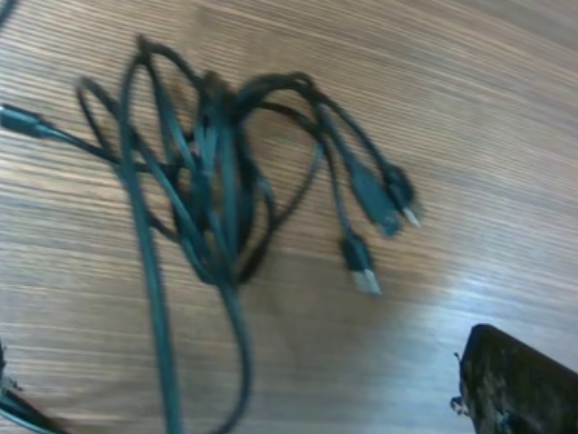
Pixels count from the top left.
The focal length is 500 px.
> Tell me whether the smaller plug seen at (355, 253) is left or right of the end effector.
Right.
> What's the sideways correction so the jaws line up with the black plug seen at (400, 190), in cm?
Right: 8.4 centimeters.
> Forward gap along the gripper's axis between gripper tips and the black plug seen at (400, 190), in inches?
Approx. 6.2 inches.
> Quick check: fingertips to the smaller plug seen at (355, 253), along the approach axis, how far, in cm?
Approx. 13.5 centimeters.
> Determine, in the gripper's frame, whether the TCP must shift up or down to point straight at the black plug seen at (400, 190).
Down.
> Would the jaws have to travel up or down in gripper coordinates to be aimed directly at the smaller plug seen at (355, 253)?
Down.
